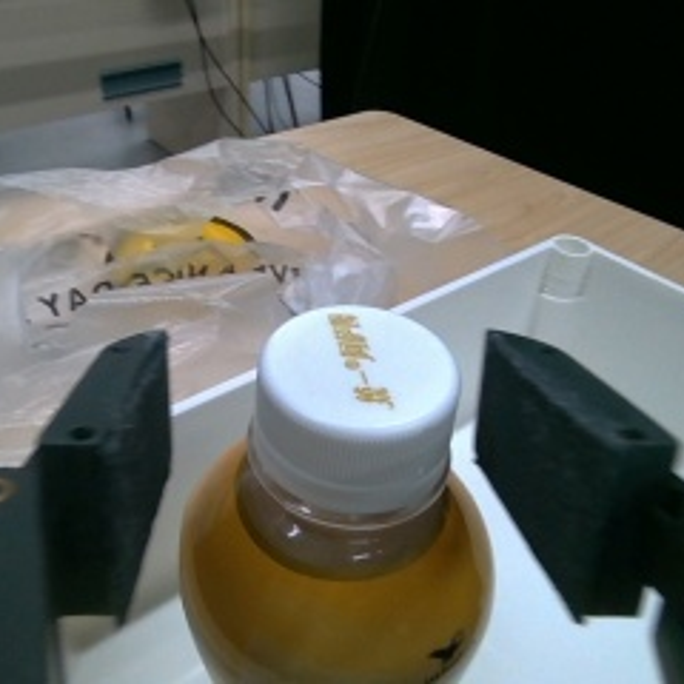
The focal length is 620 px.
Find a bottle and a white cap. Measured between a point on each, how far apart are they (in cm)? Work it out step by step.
Bottle: at (337, 579), depth ~ 8.0 cm
White cap: at (357, 389), depth ~ 7.4 cm
Gap across the image ~ 2.5 cm
Depth gap = 8.0 - 7.4 = 0.6 cm
Total distance = sqrt(gap across the image**2 + depth gap**2) = sqrt(2.5**2 + 0.6**2) = 2.6 cm
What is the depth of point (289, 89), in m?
1.870
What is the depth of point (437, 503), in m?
0.082
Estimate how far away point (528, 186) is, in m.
0.531
